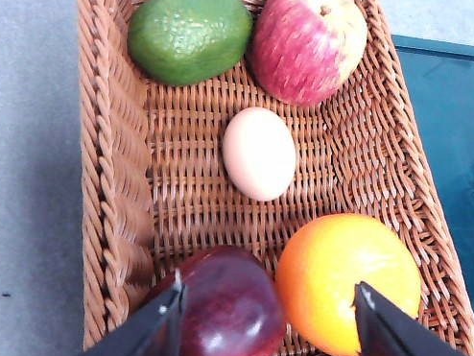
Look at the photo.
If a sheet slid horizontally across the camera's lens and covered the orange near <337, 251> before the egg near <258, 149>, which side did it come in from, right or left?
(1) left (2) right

2

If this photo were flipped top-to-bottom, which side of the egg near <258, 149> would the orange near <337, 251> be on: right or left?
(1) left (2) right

2

